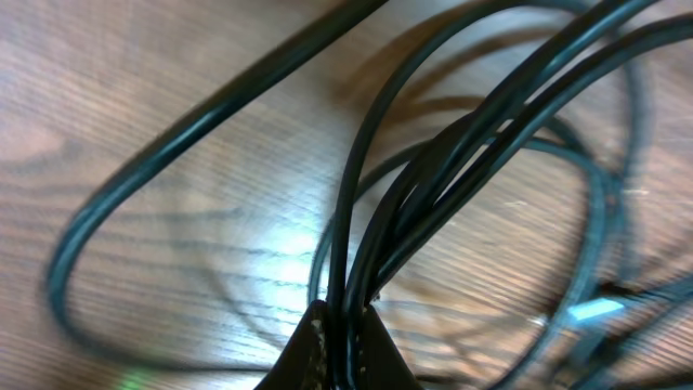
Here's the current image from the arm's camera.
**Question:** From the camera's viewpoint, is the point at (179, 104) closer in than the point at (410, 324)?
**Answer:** Yes

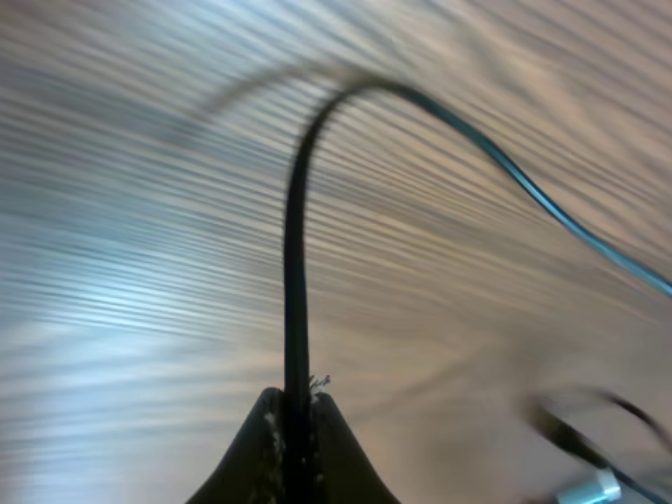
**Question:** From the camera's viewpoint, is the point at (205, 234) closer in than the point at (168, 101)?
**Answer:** No

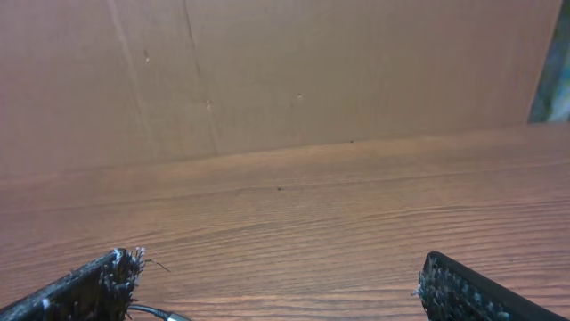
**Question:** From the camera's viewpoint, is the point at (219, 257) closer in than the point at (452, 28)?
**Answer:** Yes

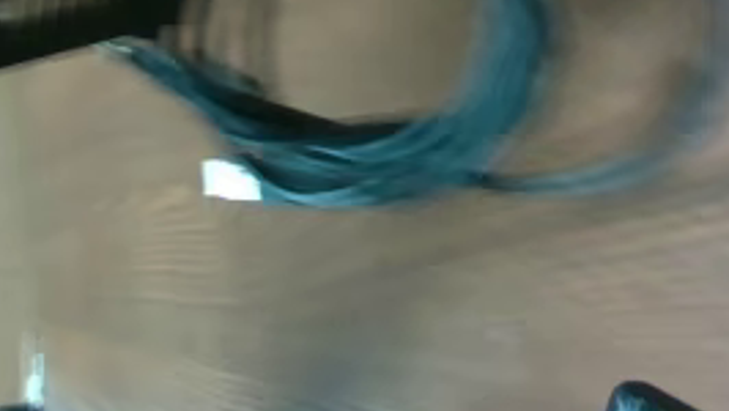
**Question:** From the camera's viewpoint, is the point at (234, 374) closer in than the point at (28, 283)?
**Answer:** Yes

